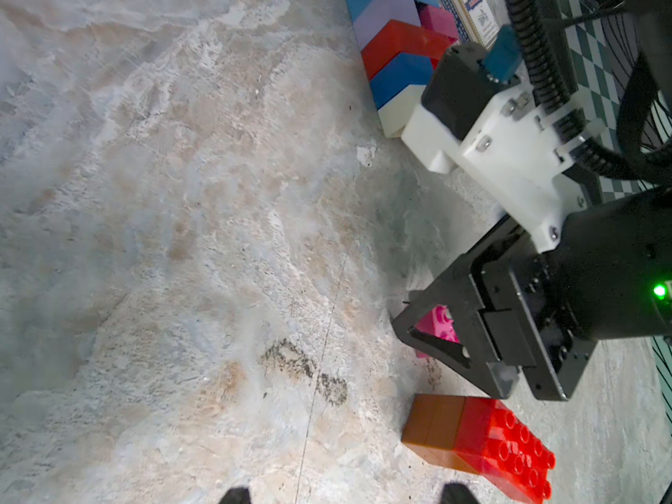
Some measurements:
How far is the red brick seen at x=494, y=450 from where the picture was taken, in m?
0.19 meters
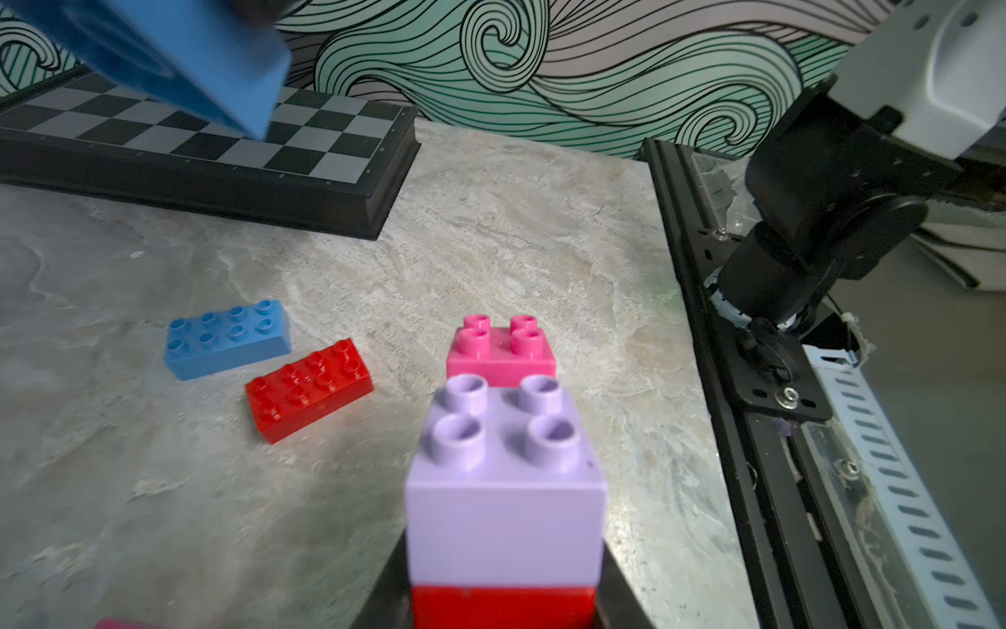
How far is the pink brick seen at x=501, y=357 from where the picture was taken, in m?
0.09 meters
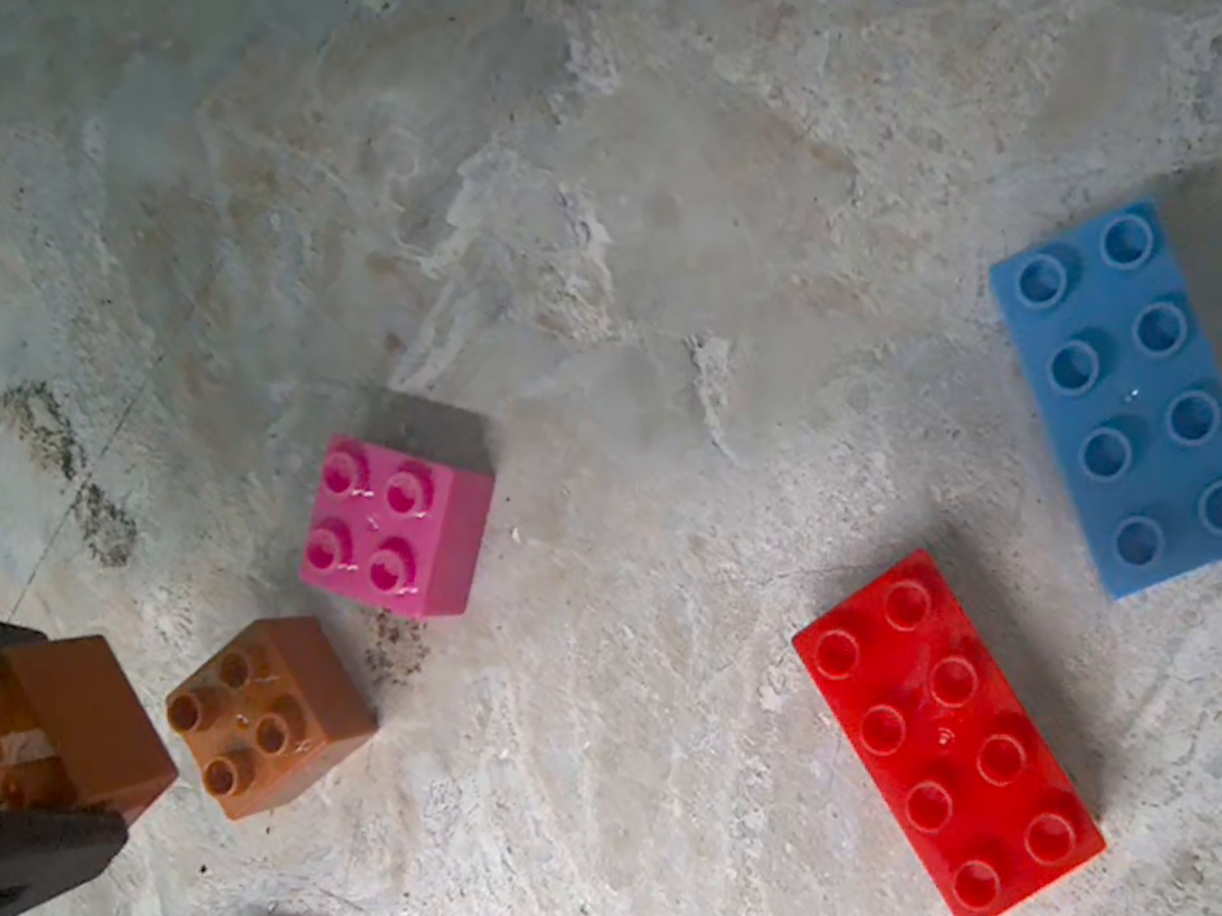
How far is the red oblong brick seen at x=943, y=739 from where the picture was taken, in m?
0.20 meters
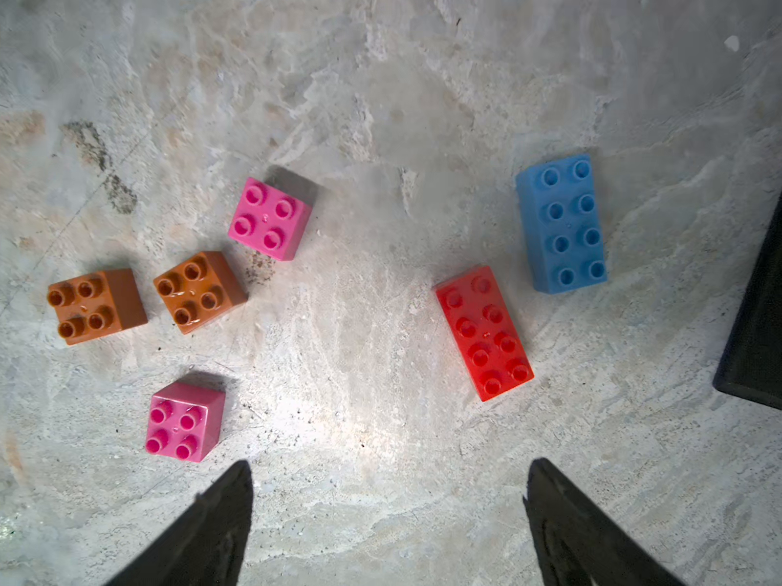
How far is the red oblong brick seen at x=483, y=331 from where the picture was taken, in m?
0.18 meters
